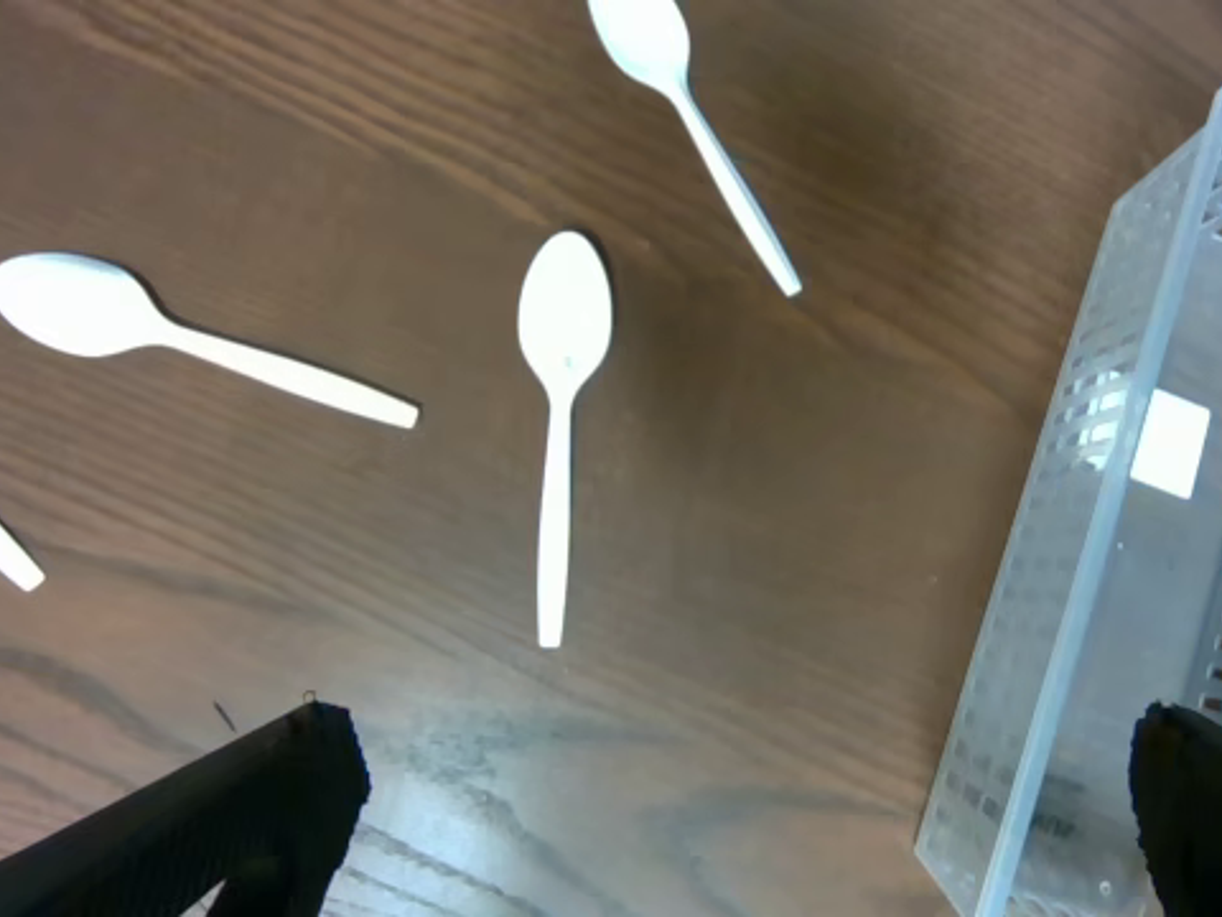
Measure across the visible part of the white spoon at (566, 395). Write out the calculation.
True size ≈ 15.2 cm
Endpoints: (566, 233), (566, 597)
Apparent size = 597 − 233 = 364 px
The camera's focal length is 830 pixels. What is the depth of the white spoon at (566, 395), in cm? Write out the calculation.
Distance = focal length × true size / apparent size = 830 × 15.2 / 364 = 34.7 cm
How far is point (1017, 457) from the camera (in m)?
0.38
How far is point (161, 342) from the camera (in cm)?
32.2
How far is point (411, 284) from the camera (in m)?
0.34
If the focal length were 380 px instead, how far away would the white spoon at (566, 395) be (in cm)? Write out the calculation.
Distance = focal length × true size / apparent size = 380 × 15.2 / 364 = 15.9 cm
